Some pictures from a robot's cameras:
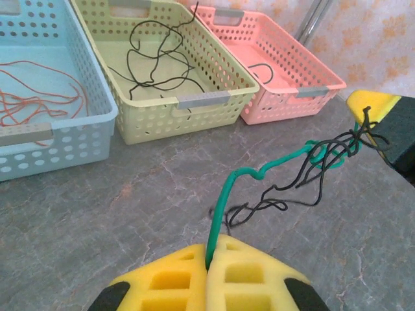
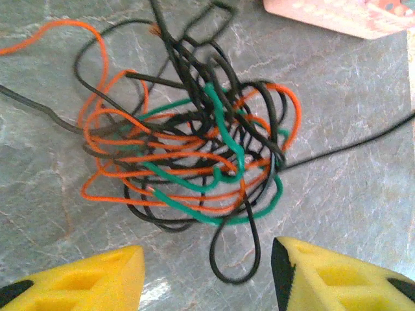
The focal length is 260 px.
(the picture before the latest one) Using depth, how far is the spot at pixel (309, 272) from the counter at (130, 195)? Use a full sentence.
The Euclidean distance from the spot at pixel (309, 272) to the counter at (130, 195) measures 23.0 cm.

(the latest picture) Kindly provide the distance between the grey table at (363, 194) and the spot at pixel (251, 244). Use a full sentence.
The distance of the grey table at (363, 194) from the spot at pixel (251, 244) is about 18.5 cm.

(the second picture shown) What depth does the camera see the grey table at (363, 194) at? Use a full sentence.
The camera sees the grey table at (363, 194) at a depth of 29.7 cm.

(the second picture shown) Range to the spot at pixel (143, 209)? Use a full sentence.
Measured from the camera, the spot at pixel (143, 209) is 14.4 cm away.

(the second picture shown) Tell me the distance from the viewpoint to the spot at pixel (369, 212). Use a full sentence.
As far as I can tell, the spot at pixel (369, 212) is 30.6 cm from the camera.

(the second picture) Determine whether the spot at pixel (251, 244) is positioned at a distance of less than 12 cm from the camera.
No.

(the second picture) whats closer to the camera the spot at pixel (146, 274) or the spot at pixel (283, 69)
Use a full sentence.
Of the spot at pixel (146, 274) and the spot at pixel (283, 69), the one in front from the camera's view is the spot at pixel (146, 274).

